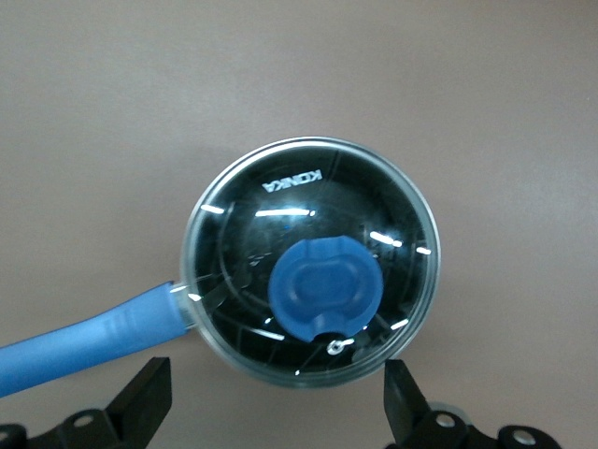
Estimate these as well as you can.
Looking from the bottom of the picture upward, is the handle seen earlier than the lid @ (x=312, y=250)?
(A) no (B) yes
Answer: (B) yes
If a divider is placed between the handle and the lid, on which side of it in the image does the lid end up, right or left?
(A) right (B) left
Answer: (A) right
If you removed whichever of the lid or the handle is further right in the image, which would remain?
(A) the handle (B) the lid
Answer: (A) the handle
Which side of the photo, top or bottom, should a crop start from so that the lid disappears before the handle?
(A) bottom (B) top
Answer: (B) top
